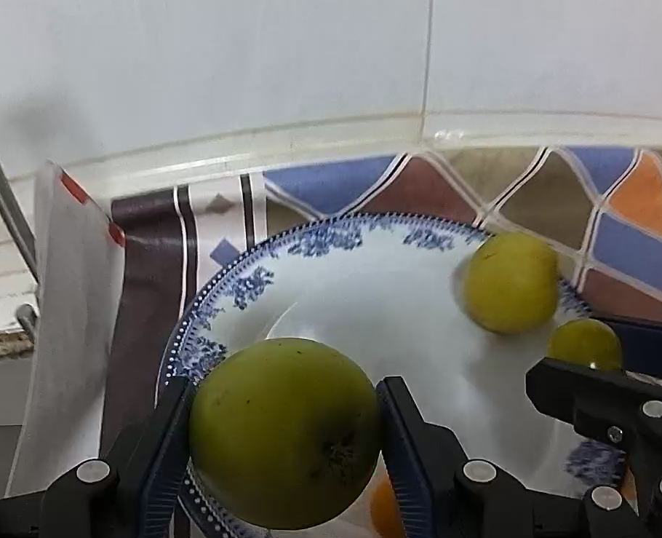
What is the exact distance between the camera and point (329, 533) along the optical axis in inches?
5.56

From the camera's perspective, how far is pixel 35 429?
0.133 meters

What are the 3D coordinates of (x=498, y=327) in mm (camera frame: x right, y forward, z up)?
(82, 206, -28)

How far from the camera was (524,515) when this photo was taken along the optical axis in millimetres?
64

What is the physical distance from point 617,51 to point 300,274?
0.986 ft

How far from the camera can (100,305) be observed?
0.207 meters

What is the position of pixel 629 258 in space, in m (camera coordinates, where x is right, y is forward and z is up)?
(0.214, 0.268, 0.008)

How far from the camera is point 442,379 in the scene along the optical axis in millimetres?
199

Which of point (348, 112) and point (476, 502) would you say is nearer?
point (476, 502)

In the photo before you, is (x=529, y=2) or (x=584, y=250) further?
(x=584, y=250)

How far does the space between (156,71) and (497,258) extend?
0.202m

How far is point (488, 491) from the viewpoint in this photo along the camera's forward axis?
7.1cm

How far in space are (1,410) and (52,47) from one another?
20.7cm

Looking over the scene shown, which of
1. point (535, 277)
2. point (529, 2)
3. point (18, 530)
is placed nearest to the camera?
point (18, 530)

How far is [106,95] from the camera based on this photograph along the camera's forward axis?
0.707ft

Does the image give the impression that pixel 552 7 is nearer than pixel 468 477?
No

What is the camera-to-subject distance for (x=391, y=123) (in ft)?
0.901

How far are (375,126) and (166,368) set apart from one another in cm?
19.0

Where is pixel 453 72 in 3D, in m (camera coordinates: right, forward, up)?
(0.081, 0.260, 0.124)

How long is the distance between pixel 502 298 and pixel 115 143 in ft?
0.748

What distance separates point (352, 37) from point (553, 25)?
14.7cm

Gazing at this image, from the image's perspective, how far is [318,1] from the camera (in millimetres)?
213

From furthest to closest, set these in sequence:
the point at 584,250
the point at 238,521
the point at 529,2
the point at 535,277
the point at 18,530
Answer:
the point at 584,250 → the point at 529,2 → the point at 535,277 → the point at 238,521 → the point at 18,530
